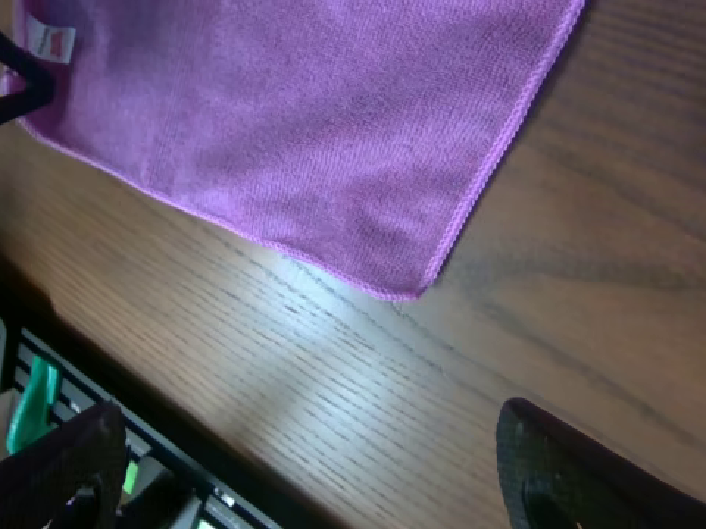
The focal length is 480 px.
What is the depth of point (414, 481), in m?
0.234
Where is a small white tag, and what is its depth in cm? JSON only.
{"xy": [49, 38], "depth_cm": 26.9}
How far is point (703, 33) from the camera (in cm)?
15.4
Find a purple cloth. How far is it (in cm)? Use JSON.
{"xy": [311, 118], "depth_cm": 22.0}
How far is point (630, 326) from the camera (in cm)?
18.0
